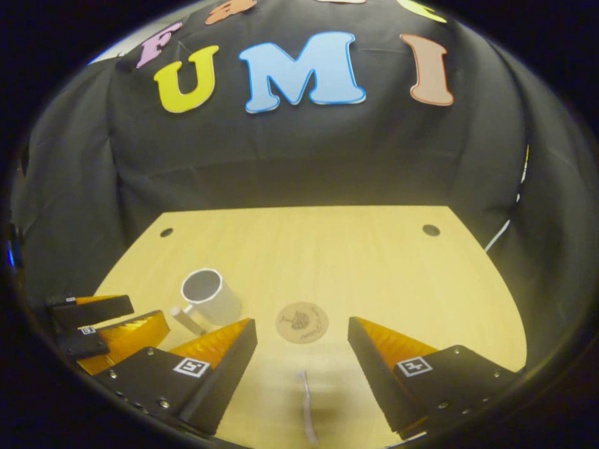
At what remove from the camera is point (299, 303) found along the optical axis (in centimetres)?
33.1

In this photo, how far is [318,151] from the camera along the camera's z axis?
577mm

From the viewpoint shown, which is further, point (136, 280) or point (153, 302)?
point (136, 280)

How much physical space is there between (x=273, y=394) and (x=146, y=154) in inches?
39.33

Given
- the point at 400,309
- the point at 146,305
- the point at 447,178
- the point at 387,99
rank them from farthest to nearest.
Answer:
the point at 447,178
the point at 387,99
the point at 146,305
the point at 400,309

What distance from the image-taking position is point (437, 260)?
1.169 feet

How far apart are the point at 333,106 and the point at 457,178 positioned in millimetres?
459

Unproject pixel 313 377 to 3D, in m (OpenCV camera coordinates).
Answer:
(0.020, 0.233, 0.204)

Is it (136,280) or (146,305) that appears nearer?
(146,305)

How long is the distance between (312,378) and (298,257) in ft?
0.95

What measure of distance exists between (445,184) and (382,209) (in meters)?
0.25

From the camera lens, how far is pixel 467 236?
1.333ft

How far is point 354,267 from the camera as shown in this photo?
0.39 meters

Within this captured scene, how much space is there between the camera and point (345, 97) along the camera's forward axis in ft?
1.43

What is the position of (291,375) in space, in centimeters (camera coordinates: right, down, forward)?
(-1.1, 23.3, 21.1)

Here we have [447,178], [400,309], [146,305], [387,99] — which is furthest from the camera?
[447,178]

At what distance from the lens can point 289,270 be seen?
41.3cm

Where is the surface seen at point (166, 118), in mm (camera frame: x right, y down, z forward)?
(-506, -482, 569)

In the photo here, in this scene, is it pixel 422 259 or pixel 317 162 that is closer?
pixel 422 259

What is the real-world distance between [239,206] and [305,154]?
33.7cm

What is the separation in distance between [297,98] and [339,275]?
525 mm

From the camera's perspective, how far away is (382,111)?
0.45 m

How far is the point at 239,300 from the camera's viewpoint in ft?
1.15
